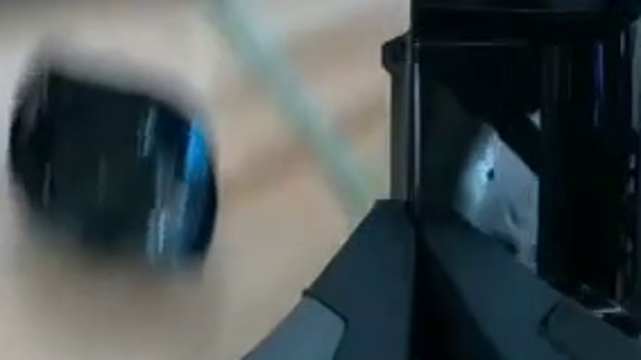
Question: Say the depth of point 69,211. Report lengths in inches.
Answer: 11.5 in

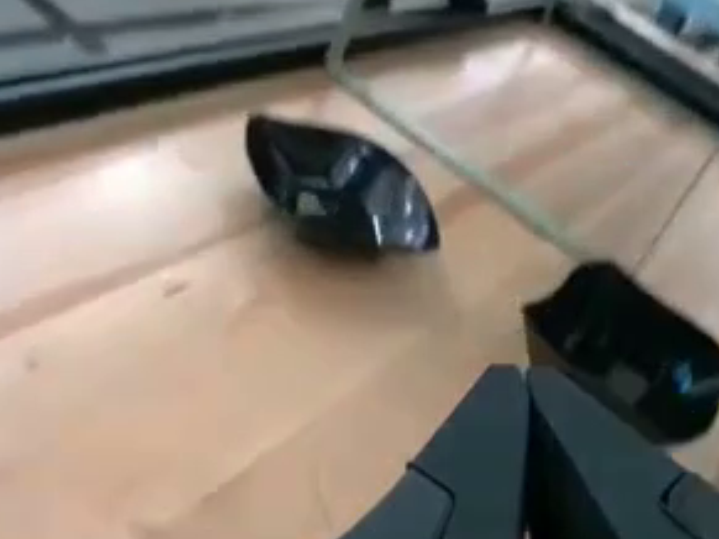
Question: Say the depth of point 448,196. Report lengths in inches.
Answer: 17.3 in

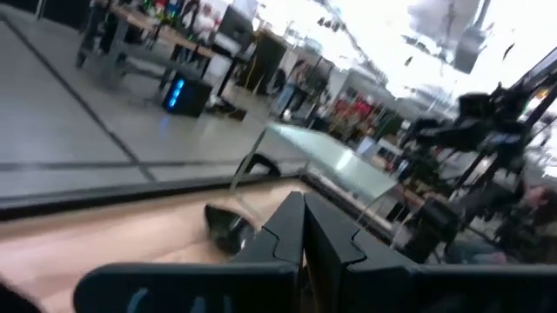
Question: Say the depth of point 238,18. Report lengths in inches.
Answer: 167.2 in

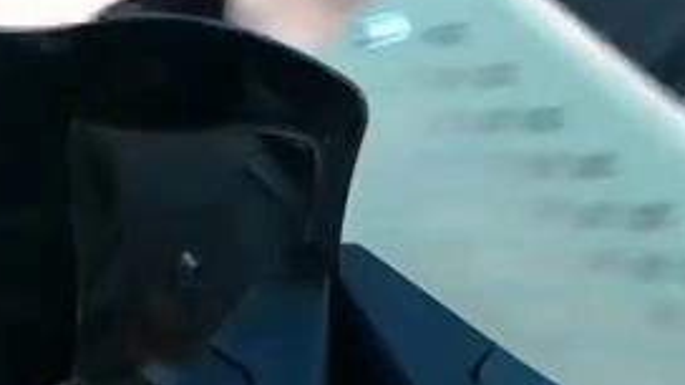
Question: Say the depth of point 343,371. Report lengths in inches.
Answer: 3.6 in

